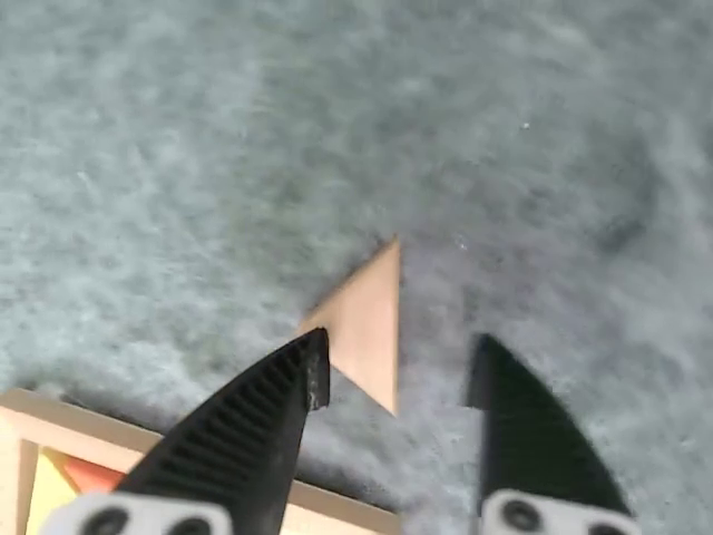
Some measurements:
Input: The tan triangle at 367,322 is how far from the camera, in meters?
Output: 0.127 meters
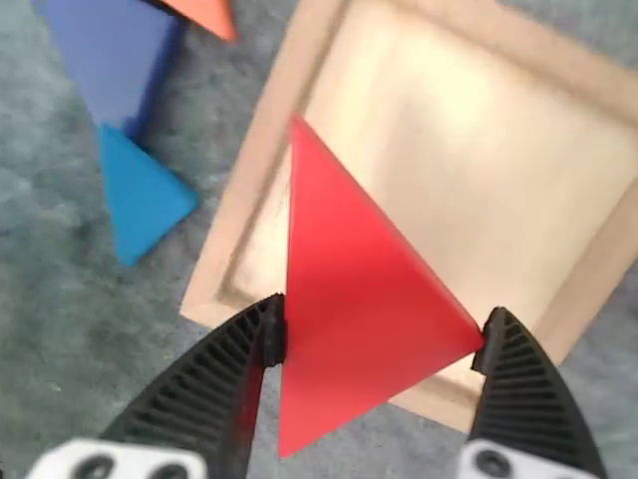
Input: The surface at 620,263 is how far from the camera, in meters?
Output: 0.151 meters
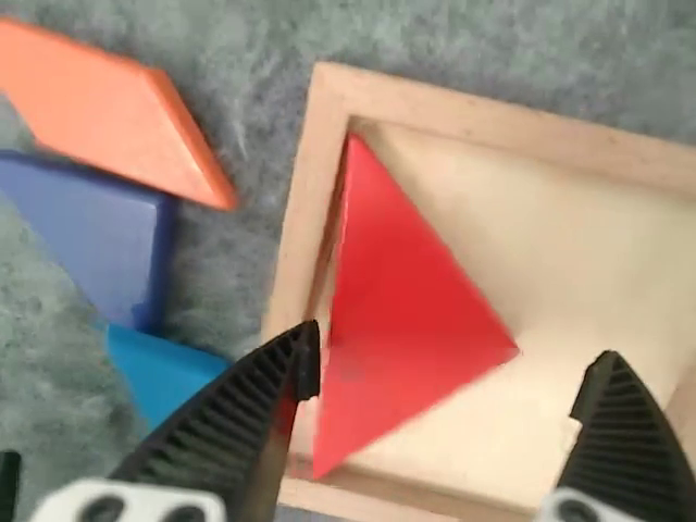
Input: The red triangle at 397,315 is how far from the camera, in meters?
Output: 0.134 meters
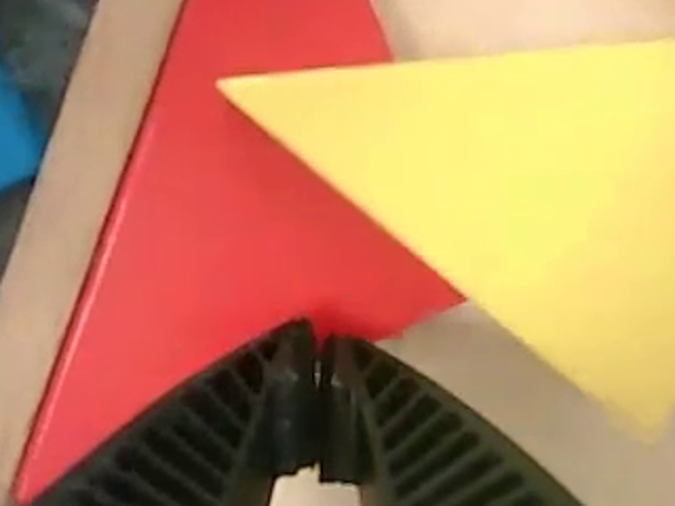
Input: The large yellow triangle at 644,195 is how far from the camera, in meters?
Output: 0.128 meters
